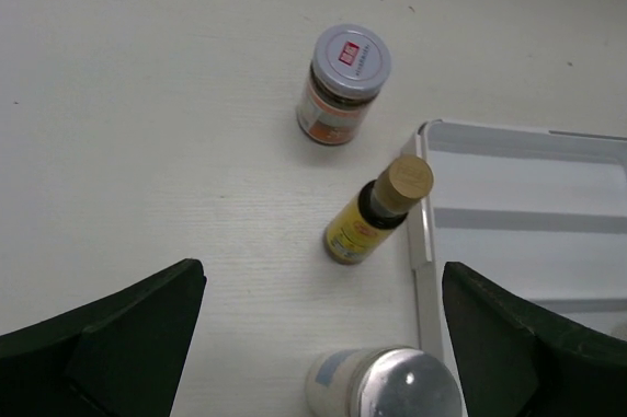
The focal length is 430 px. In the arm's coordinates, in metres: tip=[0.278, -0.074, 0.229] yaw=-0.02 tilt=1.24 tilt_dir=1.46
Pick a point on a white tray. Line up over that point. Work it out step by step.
White tray: pixel (559, 215)
Going straight down, the gripper lands at: (263, 328)
Offset right in the picture ≈ 0.272 m
Offset up in the picture ≈ 0.110 m
Picture right, in the arm's axes = (cos(yaw), sin(yaw)) = (cos(-0.02), sin(-0.02)) = (1.000, -0.020)
Picture up, in the arm's axes = (-sin(yaw), cos(yaw)) = (0.020, 1.000)
Move = offset right × picture right + offset up × picture up = 0.272 × (1.000, -0.020) + 0.110 × (0.020, 1.000) = (0.274, 0.105) m
Target = tip + move = (0.278, -0.074) + (0.274, 0.105) = (0.552, 0.031) m
Length of the move = √(0.274² + 0.105²) = 0.293 m
Lined up already (within 0.02 m)? 0.293 ≥ 0.02, so no
